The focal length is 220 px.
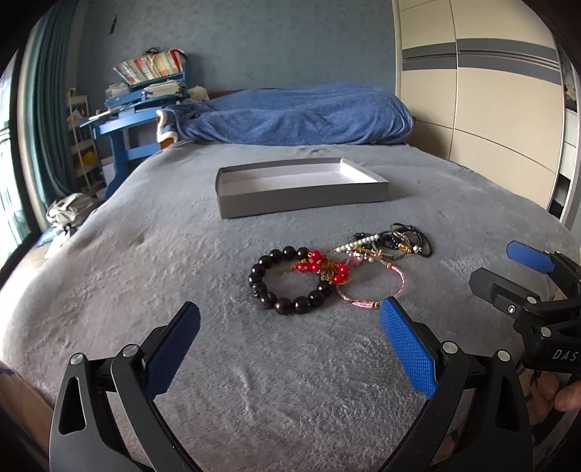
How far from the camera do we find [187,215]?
338 mm

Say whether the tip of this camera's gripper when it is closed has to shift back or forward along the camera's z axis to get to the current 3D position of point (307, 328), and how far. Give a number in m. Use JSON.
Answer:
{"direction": "forward", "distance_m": 0.030}

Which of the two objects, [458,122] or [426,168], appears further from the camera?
[458,122]

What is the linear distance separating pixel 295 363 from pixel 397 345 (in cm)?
7.5

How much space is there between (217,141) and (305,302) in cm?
106.3

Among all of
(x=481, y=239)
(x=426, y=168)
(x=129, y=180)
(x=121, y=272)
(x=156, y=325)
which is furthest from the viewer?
(x=426, y=168)

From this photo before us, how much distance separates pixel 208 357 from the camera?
13.6cm

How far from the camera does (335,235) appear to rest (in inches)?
10.98

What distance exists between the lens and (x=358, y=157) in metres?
0.711

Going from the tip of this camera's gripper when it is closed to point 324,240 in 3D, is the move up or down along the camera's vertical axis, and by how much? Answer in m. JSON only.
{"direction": "up", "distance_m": 0.034}

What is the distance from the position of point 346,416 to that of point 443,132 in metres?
1.896

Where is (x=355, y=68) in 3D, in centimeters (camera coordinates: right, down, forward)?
(59.9, -157.9, 154.1)

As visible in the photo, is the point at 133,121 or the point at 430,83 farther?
the point at 430,83

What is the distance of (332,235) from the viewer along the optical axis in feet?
0.922

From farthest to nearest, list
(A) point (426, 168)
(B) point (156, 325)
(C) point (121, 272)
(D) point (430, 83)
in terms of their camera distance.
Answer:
1. (D) point (430, 83)
2. (A) point (426, 168)
3. (C) point (121, 272)
4. (B) point (156, 325)

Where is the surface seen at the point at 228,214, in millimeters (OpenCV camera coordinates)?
(-90, -37, 315)

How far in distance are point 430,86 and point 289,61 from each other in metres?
1.204

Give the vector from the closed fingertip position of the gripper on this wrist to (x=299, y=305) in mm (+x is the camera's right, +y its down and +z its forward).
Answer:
(8, 17, 44)

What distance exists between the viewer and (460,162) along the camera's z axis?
1190 mm

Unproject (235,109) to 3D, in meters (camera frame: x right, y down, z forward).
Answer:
(-0.329, -0.785, 1.148)

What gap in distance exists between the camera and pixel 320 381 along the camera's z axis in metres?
0.120

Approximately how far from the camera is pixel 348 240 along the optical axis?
0.269m

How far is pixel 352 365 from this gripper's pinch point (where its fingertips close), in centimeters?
6.4

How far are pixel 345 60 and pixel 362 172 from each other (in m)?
1.845

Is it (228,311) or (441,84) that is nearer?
(228,311)

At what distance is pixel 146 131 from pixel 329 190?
2007 millimetres

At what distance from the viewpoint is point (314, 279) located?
21.2 cm
